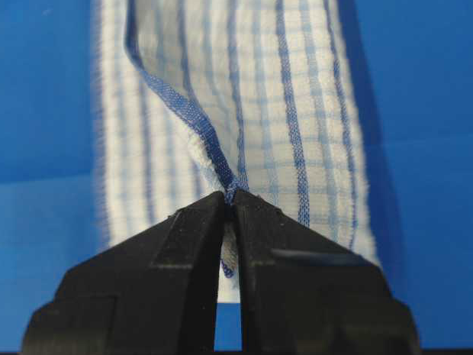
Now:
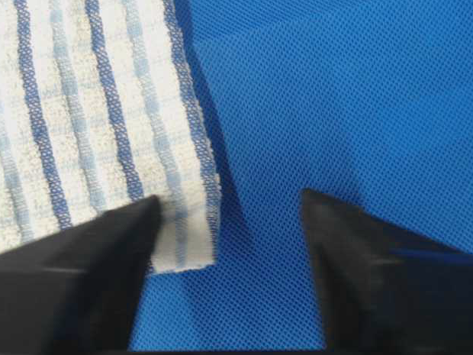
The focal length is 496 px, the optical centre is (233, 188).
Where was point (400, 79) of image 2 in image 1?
out of view
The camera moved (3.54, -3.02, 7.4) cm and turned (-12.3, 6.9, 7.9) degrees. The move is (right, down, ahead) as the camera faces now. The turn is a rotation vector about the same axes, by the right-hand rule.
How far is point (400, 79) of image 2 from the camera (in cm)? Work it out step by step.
Match in image 1: out of view, so can't triangulate
Depth by eye ≈ 17.1 cm
